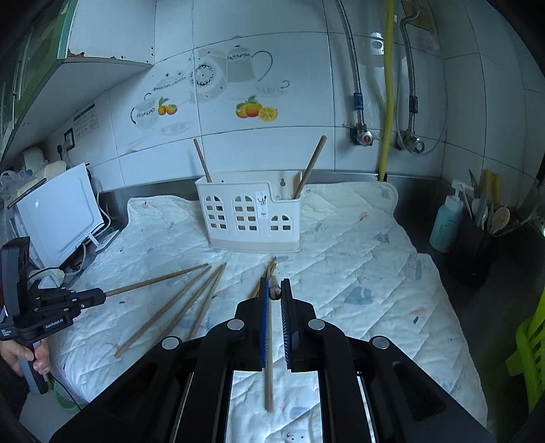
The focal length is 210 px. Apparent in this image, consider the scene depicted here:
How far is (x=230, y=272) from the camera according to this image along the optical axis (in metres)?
0.36

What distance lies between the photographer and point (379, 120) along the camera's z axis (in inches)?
15.87

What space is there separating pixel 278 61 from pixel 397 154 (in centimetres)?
36.6

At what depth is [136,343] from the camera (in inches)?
8.97

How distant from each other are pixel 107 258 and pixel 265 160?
479 mm

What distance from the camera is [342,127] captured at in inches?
16.96

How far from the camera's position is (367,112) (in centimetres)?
40.0

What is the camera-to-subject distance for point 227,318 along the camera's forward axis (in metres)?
0.28

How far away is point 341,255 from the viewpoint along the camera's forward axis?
378 millimetres

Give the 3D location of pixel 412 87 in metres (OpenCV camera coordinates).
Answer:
(0.320, -0.329, 0.309)

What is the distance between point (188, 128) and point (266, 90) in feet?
0.74

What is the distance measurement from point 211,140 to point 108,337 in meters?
0.49

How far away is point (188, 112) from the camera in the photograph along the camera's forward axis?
0.45m

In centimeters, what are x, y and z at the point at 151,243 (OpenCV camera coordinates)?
(-30.2, 2.9, 46.3)

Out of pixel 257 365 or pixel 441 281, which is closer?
pixel 257 365

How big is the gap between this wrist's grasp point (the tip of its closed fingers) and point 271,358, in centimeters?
14.3

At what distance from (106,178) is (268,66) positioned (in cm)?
65.4

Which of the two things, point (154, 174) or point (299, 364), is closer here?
point (299, 364)

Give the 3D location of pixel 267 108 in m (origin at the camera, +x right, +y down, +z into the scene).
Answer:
(-0.011, -0.287, 0.430)

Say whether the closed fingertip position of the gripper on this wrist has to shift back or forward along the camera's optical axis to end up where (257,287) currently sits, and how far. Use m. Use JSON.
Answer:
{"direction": "forward", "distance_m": 0.198}

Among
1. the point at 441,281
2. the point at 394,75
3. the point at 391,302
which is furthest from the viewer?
the point at 394,75

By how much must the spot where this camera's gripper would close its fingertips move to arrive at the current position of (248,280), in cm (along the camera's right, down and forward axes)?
(-4.0, 4.5, 21.3)

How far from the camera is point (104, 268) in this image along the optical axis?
378 mm

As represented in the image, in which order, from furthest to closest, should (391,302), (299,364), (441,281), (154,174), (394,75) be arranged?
(154,174), (394,75), (441,281), (391,302), (299,364)

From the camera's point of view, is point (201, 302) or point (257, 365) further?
point (201, 302)

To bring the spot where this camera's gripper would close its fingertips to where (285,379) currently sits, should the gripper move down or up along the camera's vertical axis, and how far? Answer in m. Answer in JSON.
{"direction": "down", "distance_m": 0.129}

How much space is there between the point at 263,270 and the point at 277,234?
7.1 centimetres
